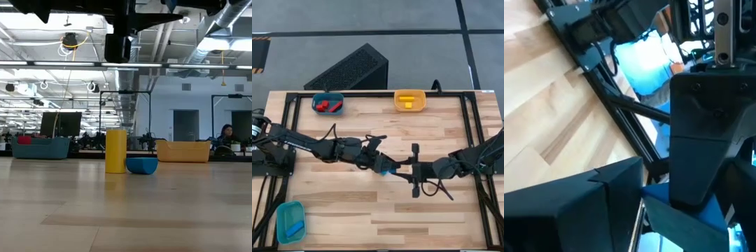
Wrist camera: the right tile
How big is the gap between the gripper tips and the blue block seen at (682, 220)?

About 28 mm.

